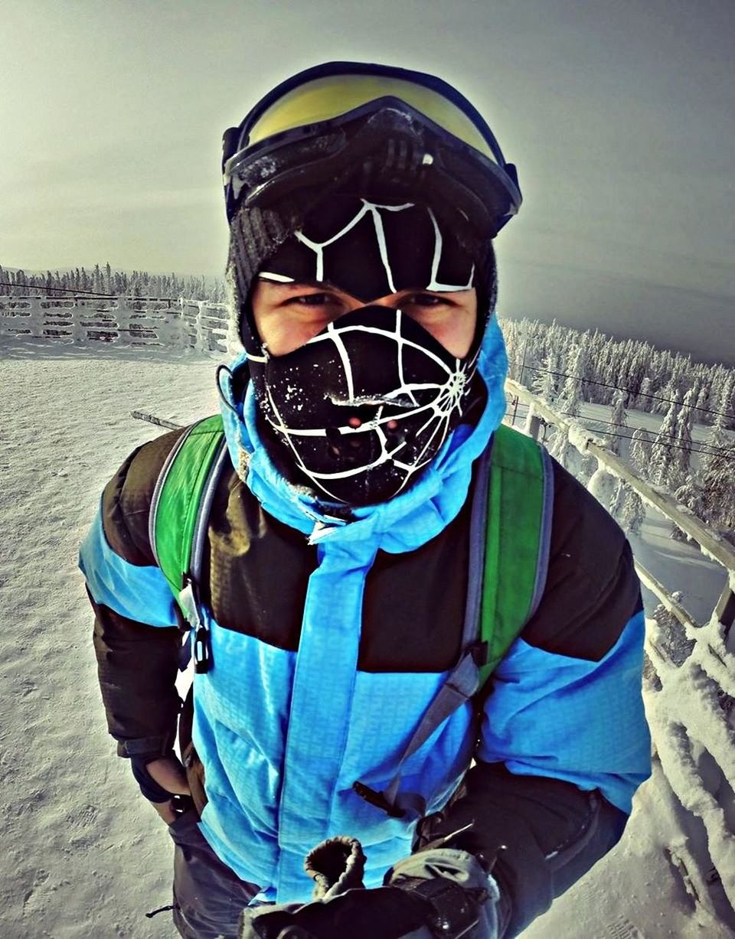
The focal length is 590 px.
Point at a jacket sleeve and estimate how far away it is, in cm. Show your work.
Pixel: (561, 722)
Opposite edges: (512, 933), (602, 512)
Apparent size = √((602 − 512)² + (933 − 512)²) = 431 px
Real size ≈ 42.2 cm
Depth = focal length × real size ÷ apparent size = 590 × 42.2 ÷ 431 = 57.8 cm
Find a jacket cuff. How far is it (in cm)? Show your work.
Pixel: (145, 747)
Opposite edges: (118, 749), (173, 744)
Apparent size = √((173 − 118)² + (749 − 744)²) = 55 px
Real size ≈ 7.6 cm
Depth = focal length × real size ÷ apparent size = 590 × 7.6 ÷ 55 = 81.5 cm
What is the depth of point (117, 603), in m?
0.756
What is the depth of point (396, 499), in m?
0.595
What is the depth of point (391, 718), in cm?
60.1
